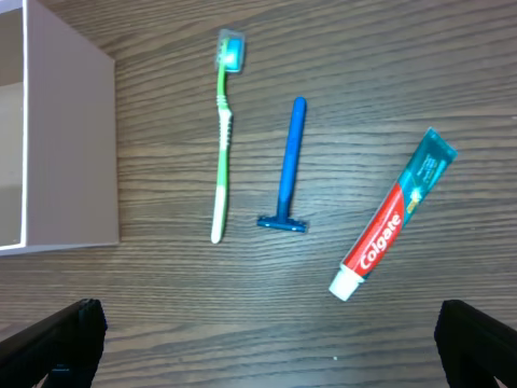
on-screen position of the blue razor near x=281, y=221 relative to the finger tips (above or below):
above
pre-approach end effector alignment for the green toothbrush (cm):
3.3 left / 6.0 up
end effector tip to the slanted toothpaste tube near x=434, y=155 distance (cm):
22.5
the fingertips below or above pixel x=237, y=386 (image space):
above
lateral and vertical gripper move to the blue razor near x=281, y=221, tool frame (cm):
1.2 right / 7.0 down
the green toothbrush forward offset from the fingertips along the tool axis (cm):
26.9
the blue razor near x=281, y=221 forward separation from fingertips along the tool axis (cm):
18.0
